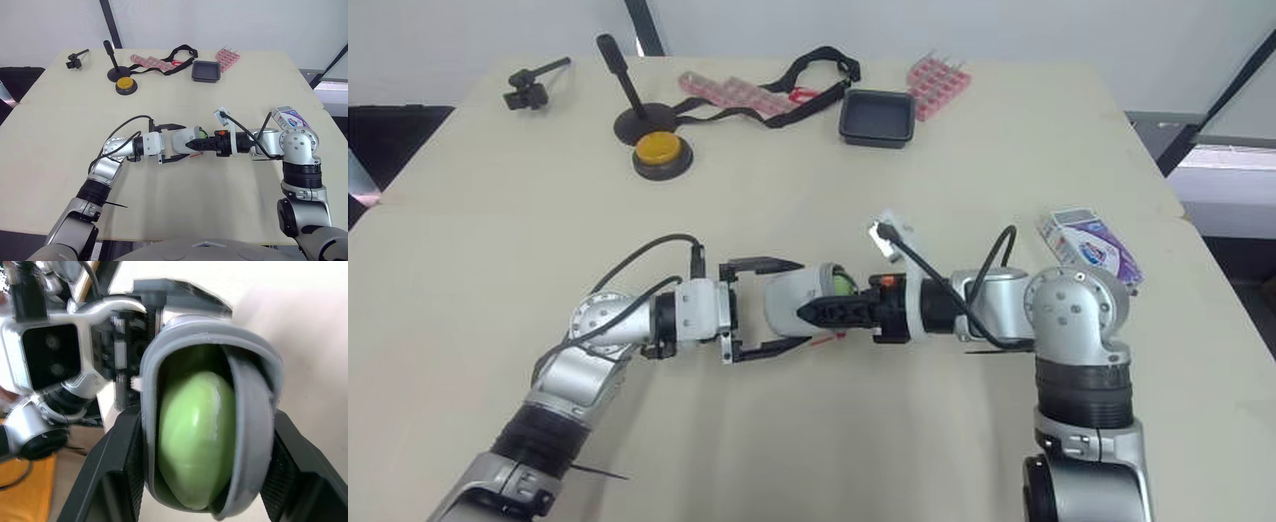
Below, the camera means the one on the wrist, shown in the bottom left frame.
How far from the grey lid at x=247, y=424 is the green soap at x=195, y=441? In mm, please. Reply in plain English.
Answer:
The green soap at x=195, y=441 and the grey lid at x=247, y=424 are 14 mm apart.
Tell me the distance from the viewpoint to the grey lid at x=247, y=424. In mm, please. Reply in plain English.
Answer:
In camera coordinates, the grey lid at x=247, y=424 has a depth of 56 mm.
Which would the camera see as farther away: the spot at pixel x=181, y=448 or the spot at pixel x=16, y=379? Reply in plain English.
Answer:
Out of the spot at pixel x=181, y=448 and the spot at pixel x=16, y=379, the one further from the camera is the spot at pixel x=16, y=379.
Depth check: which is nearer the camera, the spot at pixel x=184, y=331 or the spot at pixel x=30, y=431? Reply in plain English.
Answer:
The spot at pixel x=184, y=331 and the spot at pixel x=30, y=431 differ in depth, and the closer of them is the spot at pixel x=184, y=331.
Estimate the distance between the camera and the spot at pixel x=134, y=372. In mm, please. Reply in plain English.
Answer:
The camera sees the spot at pixel x=134, y=372 at a depth of 160 mm.
